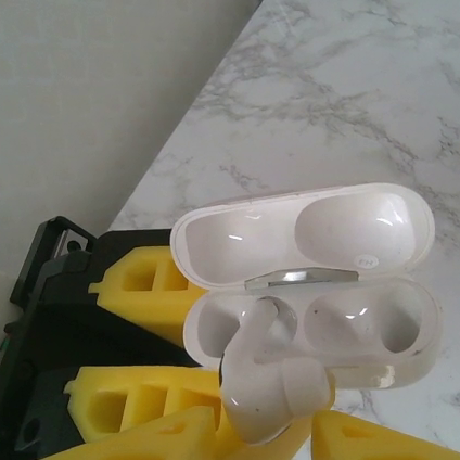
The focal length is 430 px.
Which vertical direction in the frame gets the earbud over to the lid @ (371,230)? Up
From what you can see, is the lid too wide to fit between fingers opened to 2 inches? Yes or no? No
If the robot picked up the earbud, which horizontal direction would it need to carry it to reach the lid? Right
